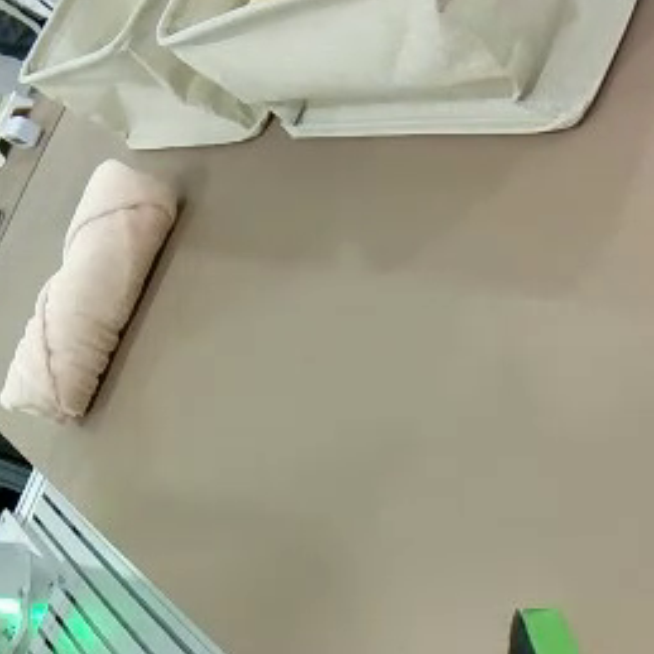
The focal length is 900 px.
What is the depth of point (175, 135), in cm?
75.6
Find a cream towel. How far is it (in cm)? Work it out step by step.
Position in the image: (122, 220)
Edges: (36, 415), (143, 175)
Apparent size = √((143 - 36)² + (415 - 175)²) = 263 px
Real size ≈ 20.9 cm
Depth = focal length × real size / apparent size = 900 × 20.9 / 263 = 71.5 cm
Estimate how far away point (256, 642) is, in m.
0.47
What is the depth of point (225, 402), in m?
0.57
